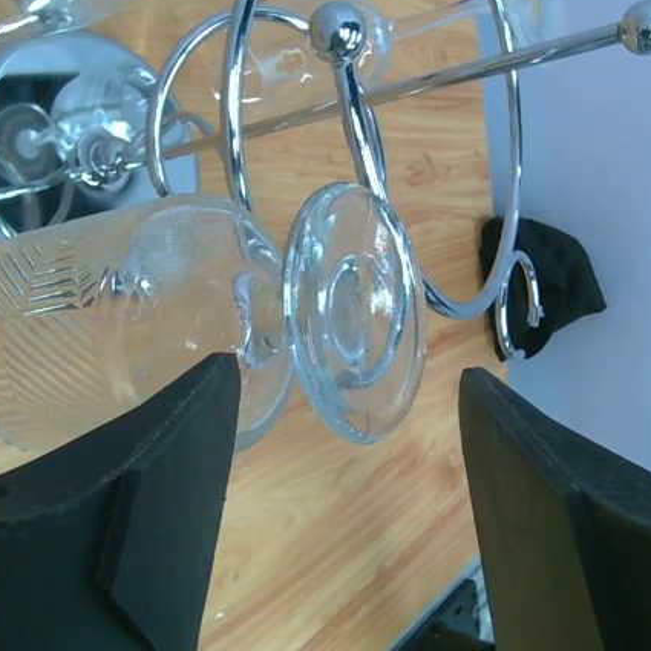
Question: Could you estimate how far the etched bowl at pixel 94,322 is from the fingertips of the gripper?
1) 0.24 m 2) 0.06 m 3) 0.12 m
Answer: 2

Question: if the hand moves 0.089 m straight ahead, does it still fall short of the rack hook at pixel 363,115
1) Yes 2) No
Answer: 2

